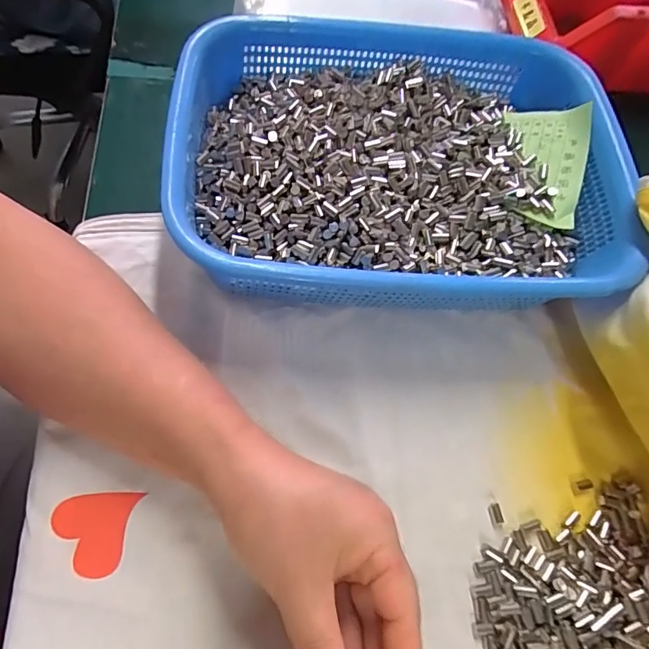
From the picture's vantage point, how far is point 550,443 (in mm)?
316

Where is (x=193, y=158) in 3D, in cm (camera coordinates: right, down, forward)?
(-8.7, -10.9, 29.8)

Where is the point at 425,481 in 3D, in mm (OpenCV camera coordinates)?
(58, 93, 293)

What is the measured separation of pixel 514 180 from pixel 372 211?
0.104 meters

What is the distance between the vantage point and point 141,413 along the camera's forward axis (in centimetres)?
21.8

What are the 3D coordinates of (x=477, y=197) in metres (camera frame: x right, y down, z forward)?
(0.097, -0.083, 0.320)

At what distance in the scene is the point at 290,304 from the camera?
0.316 m

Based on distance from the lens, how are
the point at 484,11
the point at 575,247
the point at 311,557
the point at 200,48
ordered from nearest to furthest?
the point at 311,557
the point at 200,48
the point at 575,247
the point at 484,11

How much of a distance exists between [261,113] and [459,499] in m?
0.276

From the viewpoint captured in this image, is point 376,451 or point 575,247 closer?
point 376,451

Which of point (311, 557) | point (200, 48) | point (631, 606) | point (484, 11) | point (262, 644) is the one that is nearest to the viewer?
point (311, 557)

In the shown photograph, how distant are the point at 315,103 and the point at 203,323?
6.65 inches

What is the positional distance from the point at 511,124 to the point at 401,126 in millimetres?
86

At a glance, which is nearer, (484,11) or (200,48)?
(200,48)

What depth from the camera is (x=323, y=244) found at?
290 mm

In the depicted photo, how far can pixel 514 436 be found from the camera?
314 mm

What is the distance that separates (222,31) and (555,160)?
0.244 metres

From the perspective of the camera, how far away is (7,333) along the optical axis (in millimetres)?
226

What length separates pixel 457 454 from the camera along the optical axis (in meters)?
0.302

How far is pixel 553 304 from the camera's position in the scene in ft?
1.135

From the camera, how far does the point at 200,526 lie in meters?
0.256

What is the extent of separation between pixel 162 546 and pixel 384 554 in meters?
0.121
